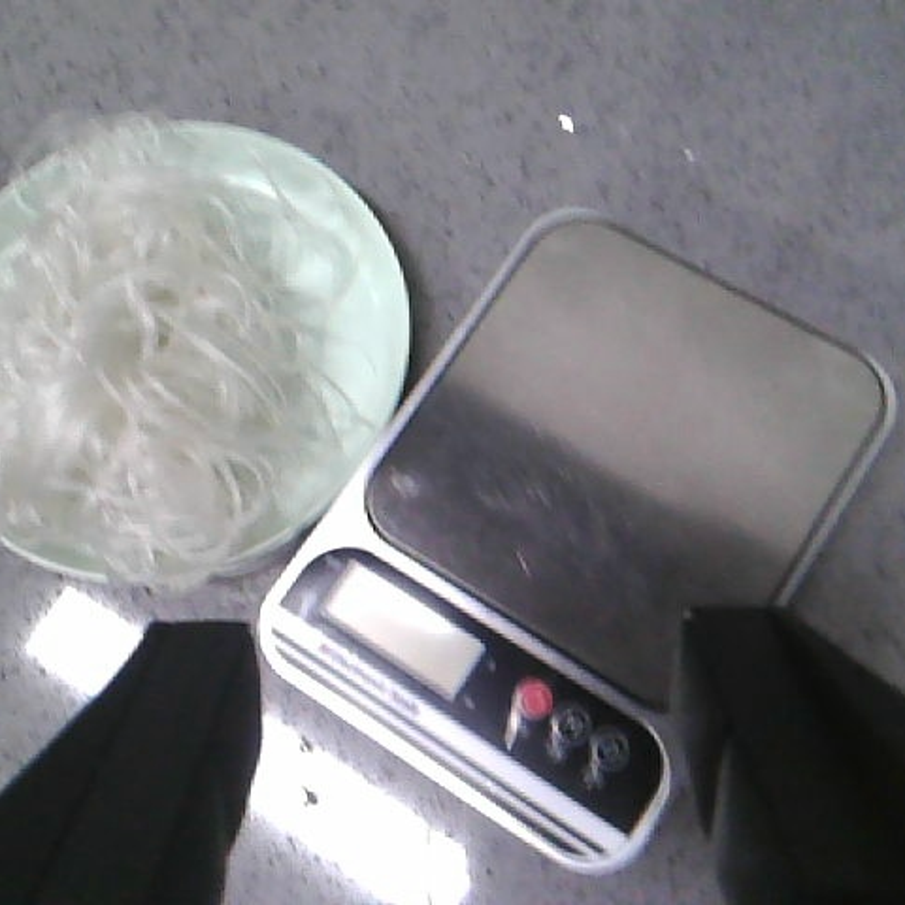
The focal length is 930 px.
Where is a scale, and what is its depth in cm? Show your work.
Pixel: (628, 447)
Opposite edges: (425, 772), (715, 282)
Span in pixels = √((715 - 425)² + (772 - 282)²) = 569 px
Physical span ≈ 19.5 cm
Distance = focal length × physical span / span in pixels = 930 × 19.5 / 569 = 31.9 cm
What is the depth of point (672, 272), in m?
0.328
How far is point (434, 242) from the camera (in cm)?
37.2
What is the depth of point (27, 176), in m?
0.368
